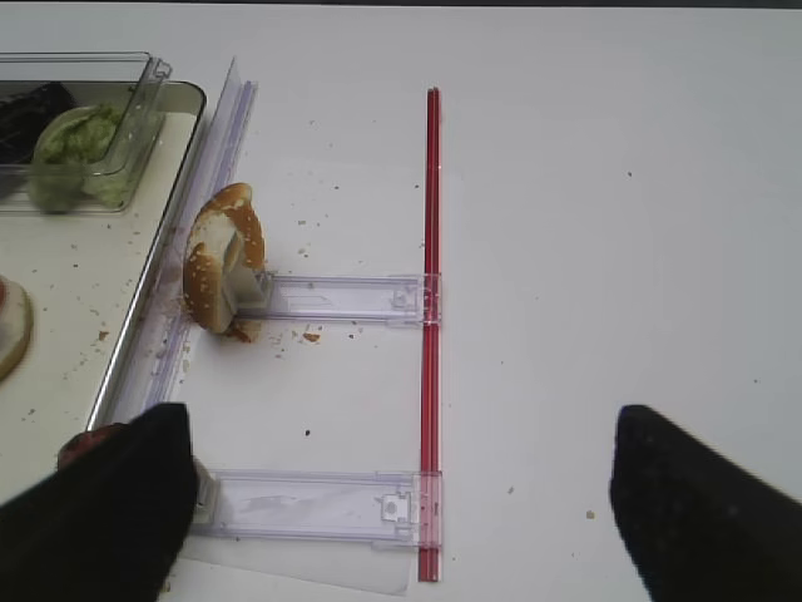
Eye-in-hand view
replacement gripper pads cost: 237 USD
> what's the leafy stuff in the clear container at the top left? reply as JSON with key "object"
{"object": "lettuce"}
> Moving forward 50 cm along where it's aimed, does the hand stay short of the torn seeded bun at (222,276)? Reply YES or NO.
NO.
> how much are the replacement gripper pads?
237 USD
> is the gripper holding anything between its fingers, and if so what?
nothing, fingers are open
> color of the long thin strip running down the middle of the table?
red
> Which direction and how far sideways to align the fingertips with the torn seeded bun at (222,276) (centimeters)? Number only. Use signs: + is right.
-9.9
